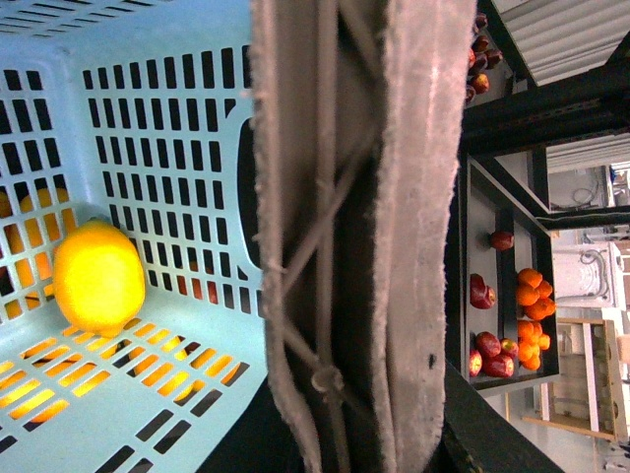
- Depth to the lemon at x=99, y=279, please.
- 29.5 centimetres
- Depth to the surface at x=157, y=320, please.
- 32.0 centimetres
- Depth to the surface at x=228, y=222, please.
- 28.9 centimetres
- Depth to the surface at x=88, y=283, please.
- 29.1 centimetres
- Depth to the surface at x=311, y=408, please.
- 7.3 centimetres
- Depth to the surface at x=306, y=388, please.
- 7.3 centimetres
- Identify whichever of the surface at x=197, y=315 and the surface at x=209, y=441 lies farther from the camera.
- the surface at x=197, y=315
